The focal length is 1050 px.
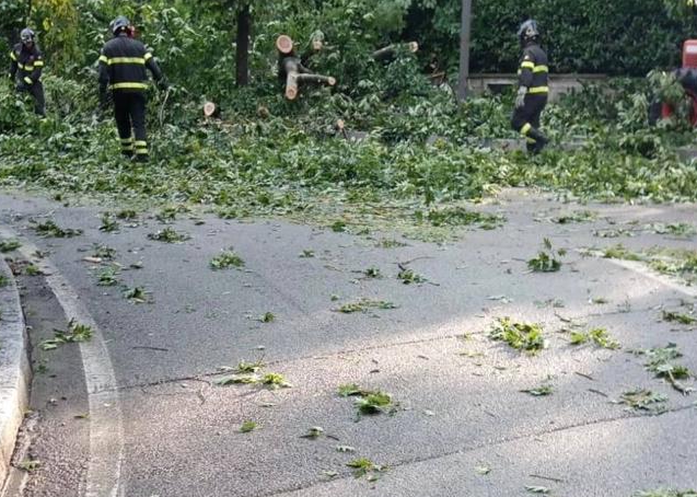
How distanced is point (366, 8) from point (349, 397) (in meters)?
18.9

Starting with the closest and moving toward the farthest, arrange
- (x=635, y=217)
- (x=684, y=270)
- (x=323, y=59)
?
(x=684, y=270)
(x=635, y=217)
(x=323, y=59)

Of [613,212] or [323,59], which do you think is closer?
[613,212]

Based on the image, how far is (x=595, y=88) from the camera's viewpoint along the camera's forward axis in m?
23.0

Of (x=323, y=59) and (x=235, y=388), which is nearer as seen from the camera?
(x=235, y=388)

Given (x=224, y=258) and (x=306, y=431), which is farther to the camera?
(x=224, y=258)

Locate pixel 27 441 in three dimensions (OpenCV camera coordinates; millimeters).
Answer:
(-1472, 889, 4936)

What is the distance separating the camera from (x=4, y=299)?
6.98m

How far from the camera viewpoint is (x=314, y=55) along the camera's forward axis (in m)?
21.5

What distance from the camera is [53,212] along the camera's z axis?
38.4ft

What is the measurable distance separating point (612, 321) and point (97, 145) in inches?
490

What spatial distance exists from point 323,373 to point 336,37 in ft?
56.1

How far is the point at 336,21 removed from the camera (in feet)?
73.1

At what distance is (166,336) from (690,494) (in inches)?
138

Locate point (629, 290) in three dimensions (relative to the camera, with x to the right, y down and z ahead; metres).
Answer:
(2.11, 0.32, 7.75)

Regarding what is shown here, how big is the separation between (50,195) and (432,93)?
35.0 feet

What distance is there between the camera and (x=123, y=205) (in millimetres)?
12188

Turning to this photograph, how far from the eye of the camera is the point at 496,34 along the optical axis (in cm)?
2587

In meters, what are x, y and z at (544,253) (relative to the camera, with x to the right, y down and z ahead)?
(1.65, 0.04, 8.77)

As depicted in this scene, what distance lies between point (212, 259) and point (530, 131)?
816cm

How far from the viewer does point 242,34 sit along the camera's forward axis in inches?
815

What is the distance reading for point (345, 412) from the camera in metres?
5.26

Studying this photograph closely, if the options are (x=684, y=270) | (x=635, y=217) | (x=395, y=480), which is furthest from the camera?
(x=635, y=217)
